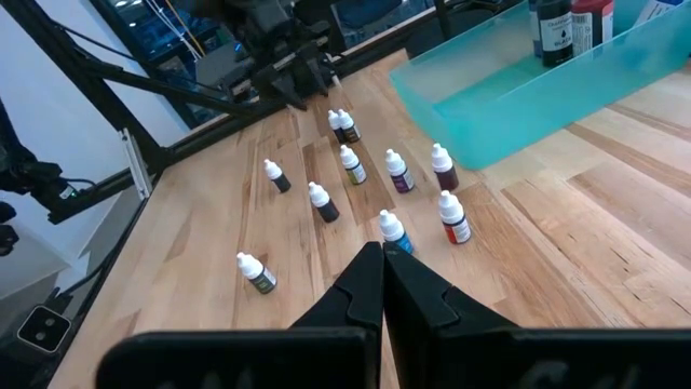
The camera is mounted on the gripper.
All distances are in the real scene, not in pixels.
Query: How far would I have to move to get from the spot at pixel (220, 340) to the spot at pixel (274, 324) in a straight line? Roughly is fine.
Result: The distance is about 29 cm.
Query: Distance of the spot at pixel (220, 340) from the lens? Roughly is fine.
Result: The spot at pixel (220, 340) sits about 3 cm away.
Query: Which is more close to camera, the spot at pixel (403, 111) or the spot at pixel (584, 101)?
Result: The spot at pixel (584, 101), I think.
